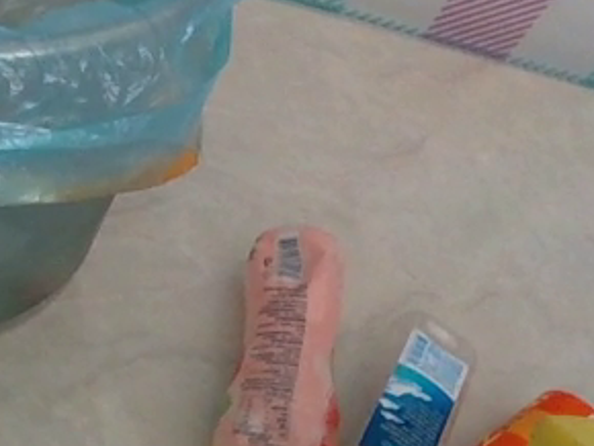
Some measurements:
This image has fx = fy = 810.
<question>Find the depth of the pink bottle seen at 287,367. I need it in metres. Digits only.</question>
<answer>0.461</answer>
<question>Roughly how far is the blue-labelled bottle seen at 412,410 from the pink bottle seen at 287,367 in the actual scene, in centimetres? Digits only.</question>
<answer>8.0</answer>
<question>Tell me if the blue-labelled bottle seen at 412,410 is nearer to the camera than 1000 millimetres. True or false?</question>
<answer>true</answer>
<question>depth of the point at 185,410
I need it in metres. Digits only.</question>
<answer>0.490</answer>
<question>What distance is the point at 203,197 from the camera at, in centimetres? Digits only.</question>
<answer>57.5</answer>
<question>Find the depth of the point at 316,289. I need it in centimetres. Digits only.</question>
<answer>49.1</answer>
